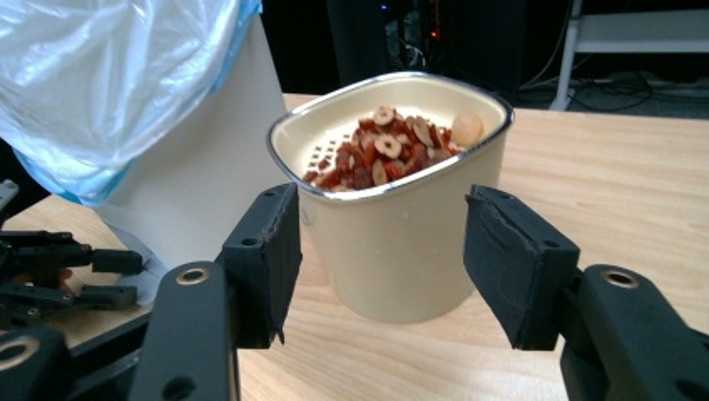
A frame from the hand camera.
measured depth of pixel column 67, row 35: 7.5 in
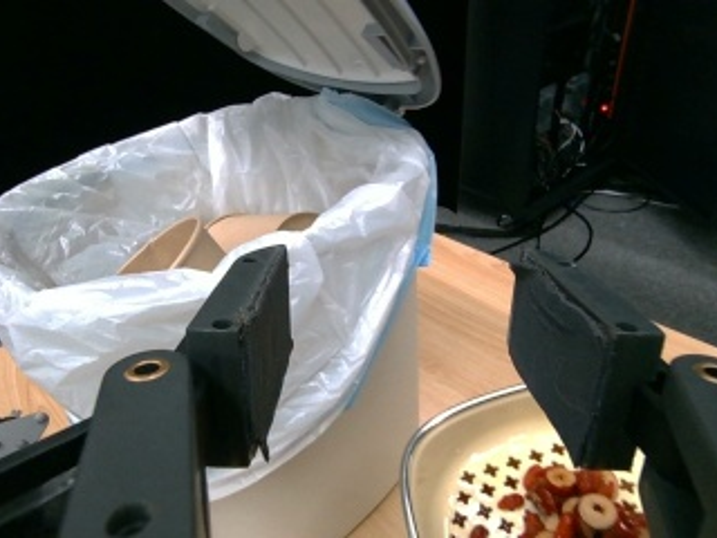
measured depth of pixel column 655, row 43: 62.8 in
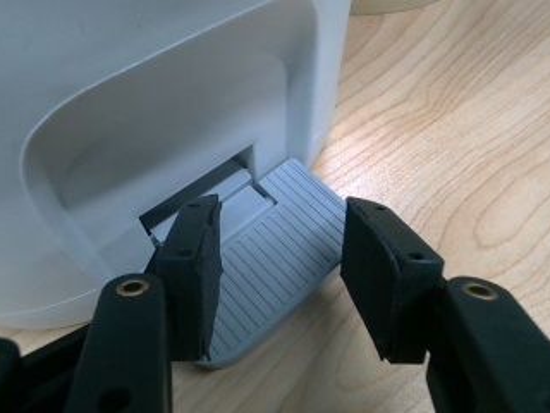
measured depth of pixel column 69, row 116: 2.3 in
